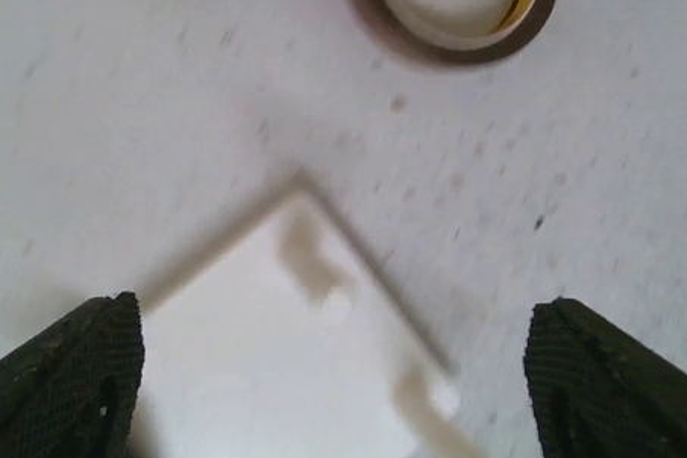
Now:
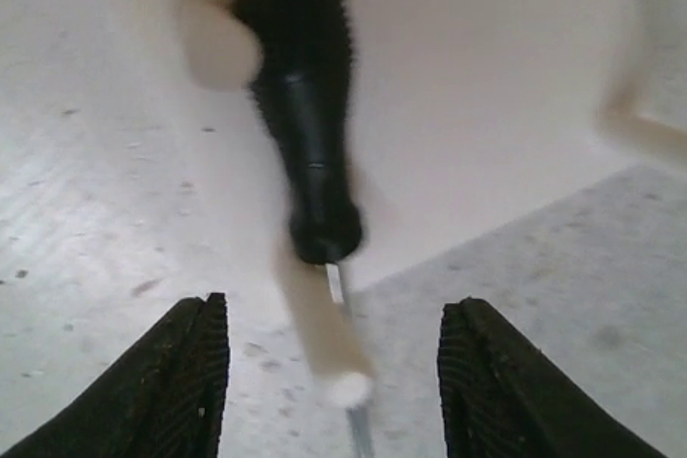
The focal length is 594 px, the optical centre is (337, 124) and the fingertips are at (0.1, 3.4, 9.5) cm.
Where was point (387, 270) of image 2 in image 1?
out of view
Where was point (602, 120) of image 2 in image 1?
[398, 406]
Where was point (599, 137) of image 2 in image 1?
[400, 417]
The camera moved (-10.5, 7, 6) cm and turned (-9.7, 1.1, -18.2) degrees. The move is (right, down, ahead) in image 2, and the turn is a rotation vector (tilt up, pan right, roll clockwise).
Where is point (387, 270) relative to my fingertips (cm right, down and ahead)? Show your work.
Match in image 1: out of view, so can't triangulate
Estimated depth ≈ 20.8 cm
Right of the camera = (x − centre x) × depth ÷ focal length = (387 − 337) × 20.8 ÷ 594 = 1.8 cm
Down from the camera = (y − centre y) × depth ÷ focal length = (270 − 124) × 20.8 ÷ 594 = 5.1 cm
Offset = (right, down, depth) − fingertips = (1.8, 5.1, 20.8) − (0.1, 3.4, 9.5) = (1.7, 1.7, 11.3) cm
If I closed now, would that point be between the fingertips? no
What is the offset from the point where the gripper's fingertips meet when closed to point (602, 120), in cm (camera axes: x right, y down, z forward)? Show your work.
Match in image 1: (398, 406)
Lens distortion: small
Corrected for the turn = (398, 406) rotated by (9.7, -1.1, 18.2) degrees = (313, 295)
Disparity in x = 313 − 602 = -289 px
Pixels from centre = 313 − 337 = -24 px
Depth = (focal length × move right − pixels from centre × move ahead) ÷ disparity = (594 × (-10.5) − (-24) × 6) ÷ (-289) = (-6237 − (-144)) ÷ (-289) = -6093 ÷ (-289) = 21.1 cm
Right of the camera = (x − centre x) × depth ÷ focal length = (602 − 337) × 21.1 ÷ 594 = 9.4 cm
Down from the camera = (y − centre y) × depth ÷ focal length = (120 − 124) × 21.1 ÷ 594 = -0.1 cm
Offset = (right, down, depth) − fingertips = (9.4, -0.1, 21.1) − (0.1, 3.4, 9.5) = (9.3, -3.5, 11.6) cm
If I closed now, would that point be between the fingertips? no
